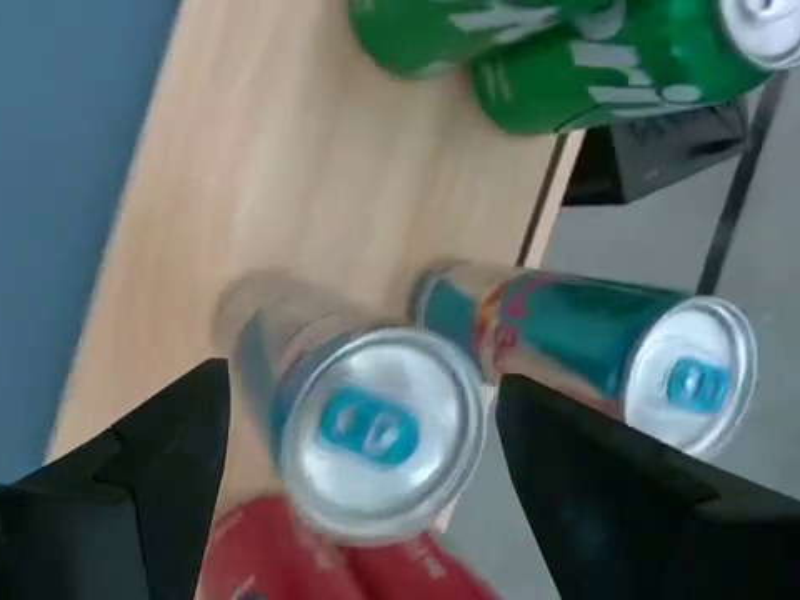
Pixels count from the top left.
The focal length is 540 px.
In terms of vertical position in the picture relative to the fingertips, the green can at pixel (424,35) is further up.
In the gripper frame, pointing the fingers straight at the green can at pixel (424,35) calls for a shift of 25 mm right and 78 mm up.
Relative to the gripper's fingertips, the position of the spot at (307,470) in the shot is lower.
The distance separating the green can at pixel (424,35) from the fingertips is 148 mm.
